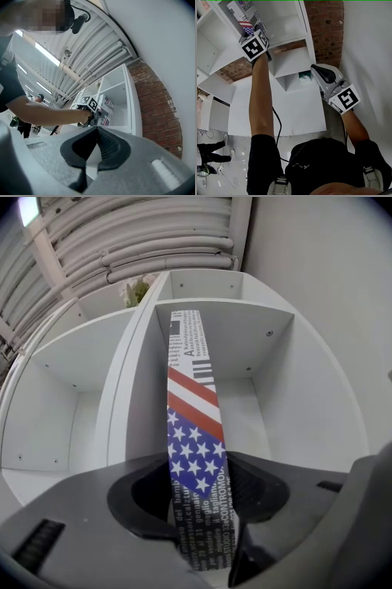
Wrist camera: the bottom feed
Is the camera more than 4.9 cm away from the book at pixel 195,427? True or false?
True
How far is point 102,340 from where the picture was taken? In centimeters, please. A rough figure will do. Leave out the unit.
20
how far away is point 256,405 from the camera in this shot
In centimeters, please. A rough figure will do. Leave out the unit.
33
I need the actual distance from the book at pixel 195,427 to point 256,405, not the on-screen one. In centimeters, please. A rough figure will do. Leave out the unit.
31
